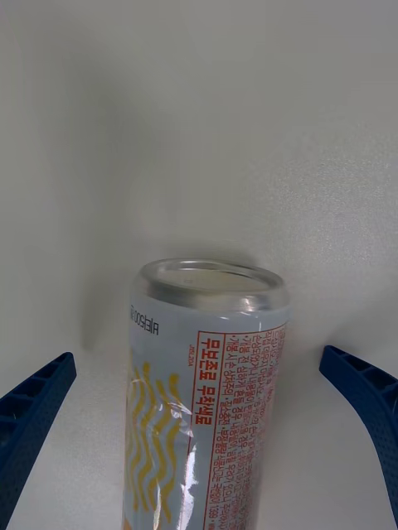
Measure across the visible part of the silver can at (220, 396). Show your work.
Real size ≈ 4.6 cm
Edges: (127, 393), (272, 398)
Size in pixels = √((272 − 127)² + (398 − 393)²) = 145 px
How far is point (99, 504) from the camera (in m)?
0.16
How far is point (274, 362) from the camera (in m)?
0.10
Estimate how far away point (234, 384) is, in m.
0.09
